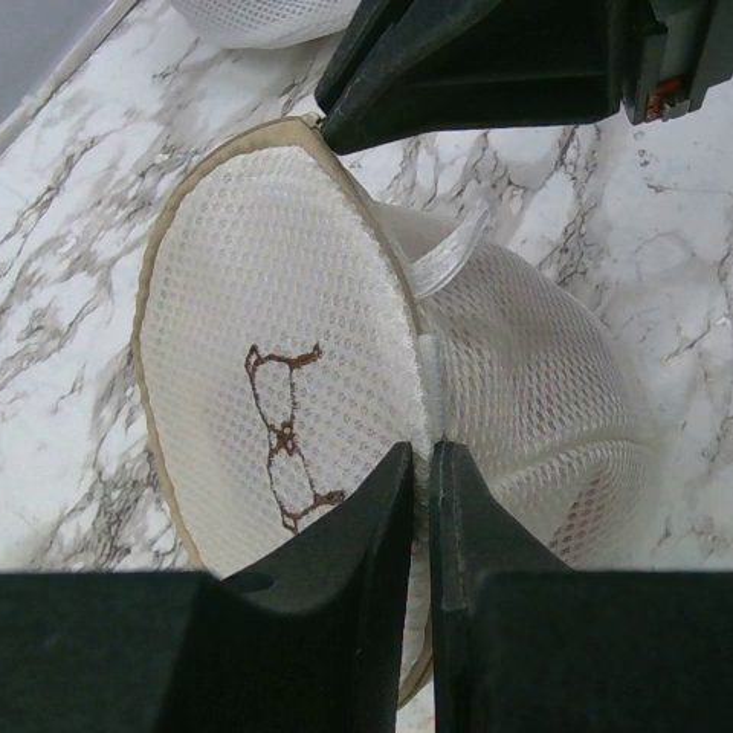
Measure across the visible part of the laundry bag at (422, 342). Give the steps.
Real size ≈ 16.3 cm
Endpoints: (133, 350), (609, 337)
Size in pixels = √((609 − 133)² + (350 − 337)²) = 476 px
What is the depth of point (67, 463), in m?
0.375
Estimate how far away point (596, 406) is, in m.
0.194
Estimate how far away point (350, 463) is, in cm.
16.7
